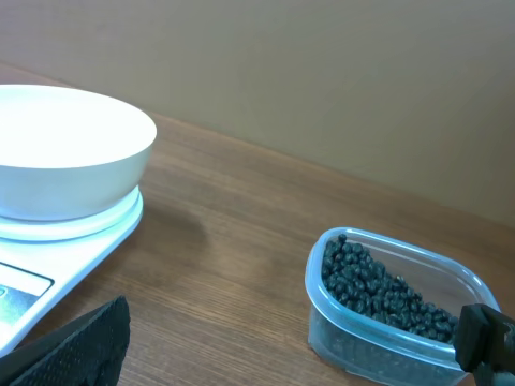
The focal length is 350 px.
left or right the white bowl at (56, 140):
left
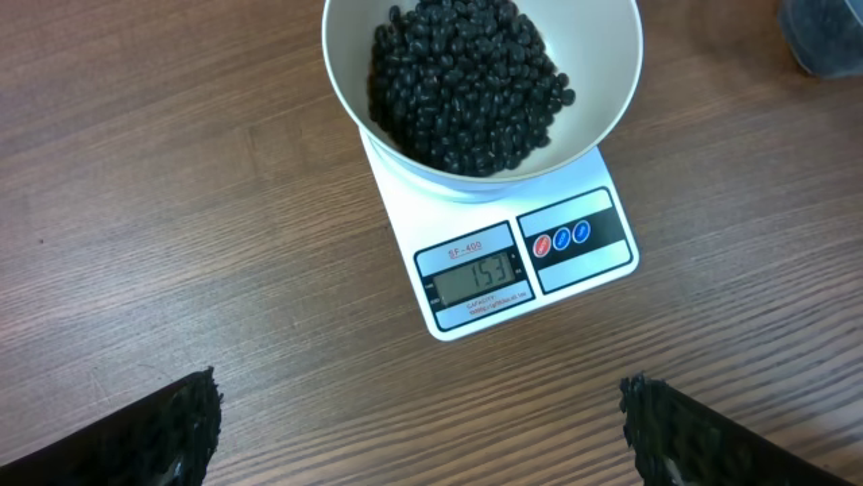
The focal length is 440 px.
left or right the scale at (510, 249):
right
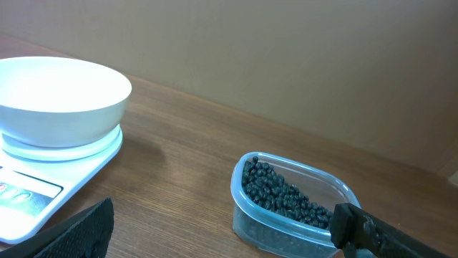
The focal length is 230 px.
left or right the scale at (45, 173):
left
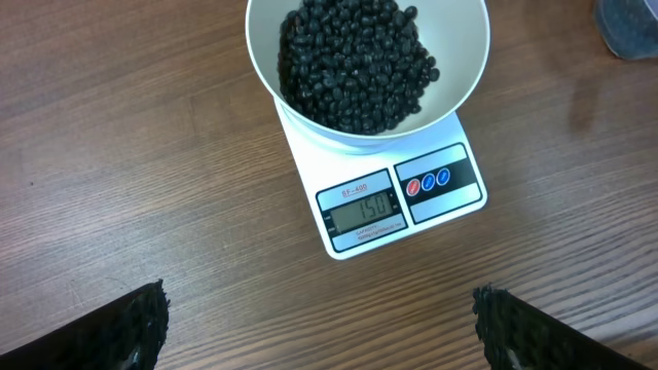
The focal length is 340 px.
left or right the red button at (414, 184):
right
